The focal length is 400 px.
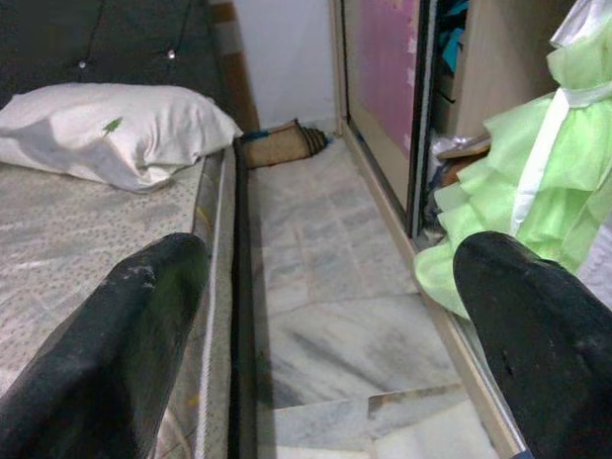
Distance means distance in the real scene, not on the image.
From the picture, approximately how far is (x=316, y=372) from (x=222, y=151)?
617 mm

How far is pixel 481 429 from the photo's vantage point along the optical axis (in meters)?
0.80

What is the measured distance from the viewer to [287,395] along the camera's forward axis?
90.0cm

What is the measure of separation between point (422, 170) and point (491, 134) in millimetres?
296

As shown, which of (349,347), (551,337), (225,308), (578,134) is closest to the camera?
(551,337)

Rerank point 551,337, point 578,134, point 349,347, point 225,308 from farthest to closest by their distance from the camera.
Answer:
point 349,347
point 225,308
point 578,134
point 551,337

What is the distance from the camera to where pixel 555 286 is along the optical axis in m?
0.07

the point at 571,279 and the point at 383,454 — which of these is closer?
the point at 571,279

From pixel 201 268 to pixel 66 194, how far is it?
95.5 cm

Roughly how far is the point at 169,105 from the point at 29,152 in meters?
0.36

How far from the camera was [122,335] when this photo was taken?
60 mm

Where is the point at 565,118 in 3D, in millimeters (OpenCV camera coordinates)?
(395, -170, 612)

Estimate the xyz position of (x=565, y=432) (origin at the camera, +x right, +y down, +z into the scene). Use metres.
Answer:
(0.041, 0.032, 0.063)

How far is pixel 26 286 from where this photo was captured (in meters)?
0.68

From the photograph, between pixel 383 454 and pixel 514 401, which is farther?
pixel 383 454

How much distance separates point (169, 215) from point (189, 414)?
40.6 centimetres

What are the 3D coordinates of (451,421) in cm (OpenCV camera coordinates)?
(29.6, 39.2, 81.5)

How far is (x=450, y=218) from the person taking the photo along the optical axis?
0.77 m

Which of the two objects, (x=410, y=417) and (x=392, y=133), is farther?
(x=392, y=133)

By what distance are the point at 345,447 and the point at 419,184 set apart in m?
0.62

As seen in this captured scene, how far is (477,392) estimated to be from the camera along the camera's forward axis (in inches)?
32.15

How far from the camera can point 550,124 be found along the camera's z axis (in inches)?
24.48

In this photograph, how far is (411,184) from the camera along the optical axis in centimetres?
102.1
